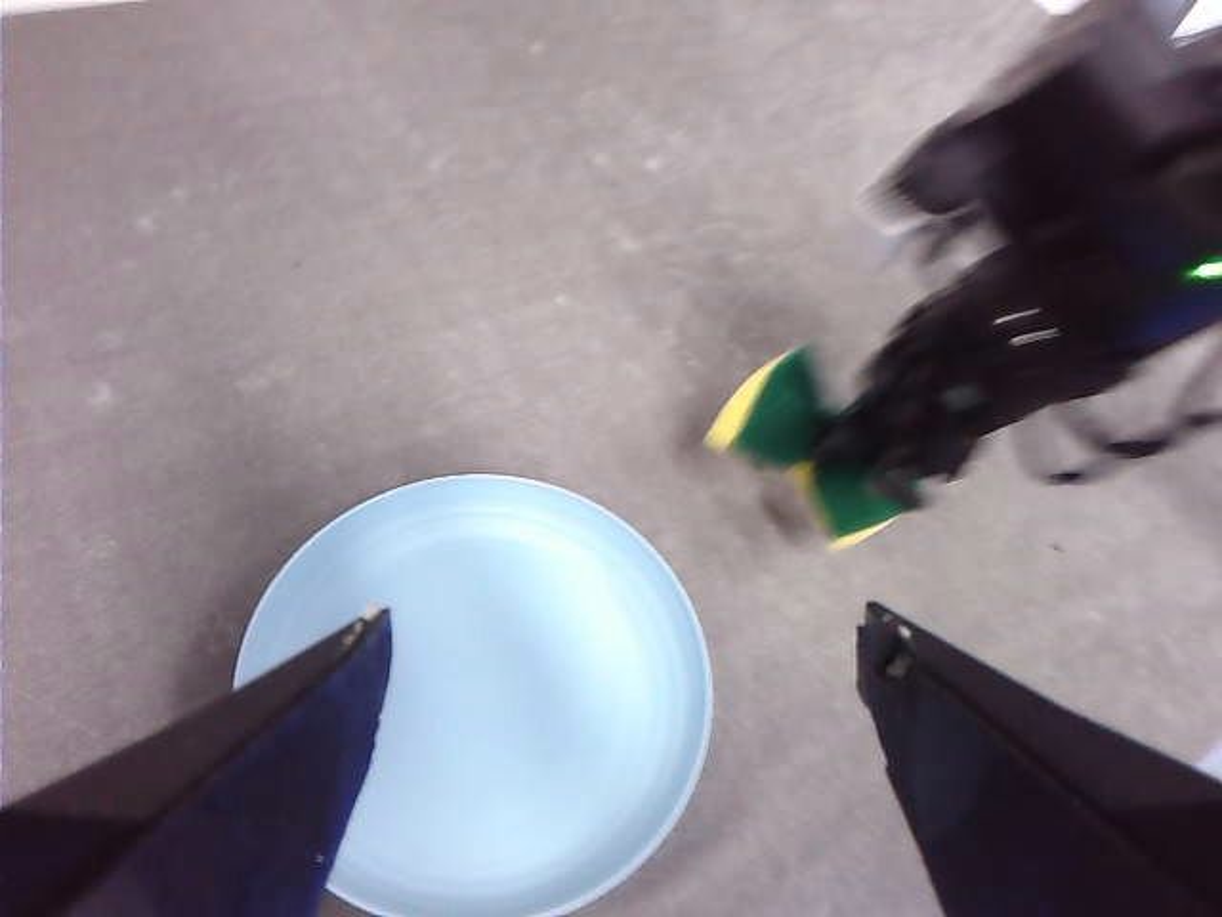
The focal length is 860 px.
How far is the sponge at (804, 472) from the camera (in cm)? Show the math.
True span ≈ 10.2 cm
Opposite edges: (748, 379), (847, 544)
Apparent span = √((847 − 748)² + (544 − 379)²) = 192 px
Distance from the camera = focal length × true span ÷ apparent span = 860 × 10.2 ÷ 192 = 45.7 cm
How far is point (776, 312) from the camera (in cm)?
57.7
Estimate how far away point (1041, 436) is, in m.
0.558
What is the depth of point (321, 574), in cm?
39.3
